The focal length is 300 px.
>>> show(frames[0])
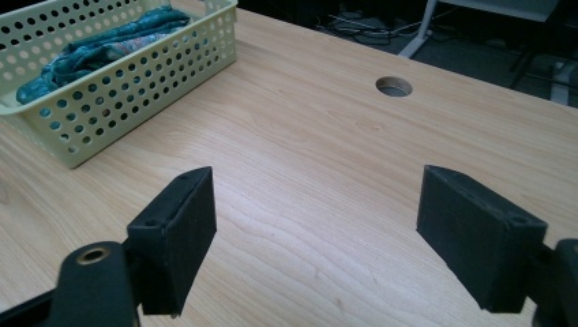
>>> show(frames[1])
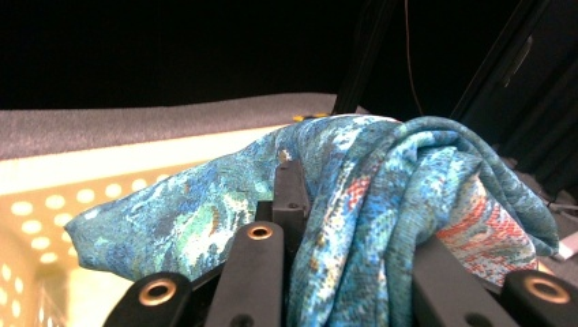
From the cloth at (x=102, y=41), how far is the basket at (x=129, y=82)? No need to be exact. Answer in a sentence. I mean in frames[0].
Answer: The Euclidean distance from the cloth at (x=102, y=41) to the basket at (x=129, y=82) measures 5 cm.
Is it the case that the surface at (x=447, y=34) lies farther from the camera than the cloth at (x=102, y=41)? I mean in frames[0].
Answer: Yes
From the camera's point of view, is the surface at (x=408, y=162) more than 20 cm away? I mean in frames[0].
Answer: Yes
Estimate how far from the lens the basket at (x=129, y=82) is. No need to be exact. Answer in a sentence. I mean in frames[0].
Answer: The distance between the lens and the basket at (x=129, y=82) is 31 cm.
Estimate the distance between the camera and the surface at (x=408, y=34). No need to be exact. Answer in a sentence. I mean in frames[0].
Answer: From where the picture was taken, the surface at (x=408, y=34) is about 196 cm away.
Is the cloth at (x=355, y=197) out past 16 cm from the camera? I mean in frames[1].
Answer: No
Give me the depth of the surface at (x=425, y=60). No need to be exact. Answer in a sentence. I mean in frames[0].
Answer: The camera's distance to the surface at (x=425, y=60) comes out to 174 cm.
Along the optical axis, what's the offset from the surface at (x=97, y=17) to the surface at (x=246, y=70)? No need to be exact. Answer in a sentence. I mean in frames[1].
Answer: The surface at (x=246, y=70) sits deeper in the scene than the surface at (x=97, y=17), by 36 cm.
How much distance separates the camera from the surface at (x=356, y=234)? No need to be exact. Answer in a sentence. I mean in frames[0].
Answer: Along the camera's viewing axis, the surface at (x=356, y=234) is 26 cm out.
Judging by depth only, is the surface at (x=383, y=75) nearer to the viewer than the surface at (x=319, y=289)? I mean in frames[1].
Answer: No
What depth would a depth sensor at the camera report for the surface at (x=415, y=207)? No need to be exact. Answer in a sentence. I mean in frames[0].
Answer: Seen from the camera, the surface at (x=415, y=207) lies at a depth of 28 cm.
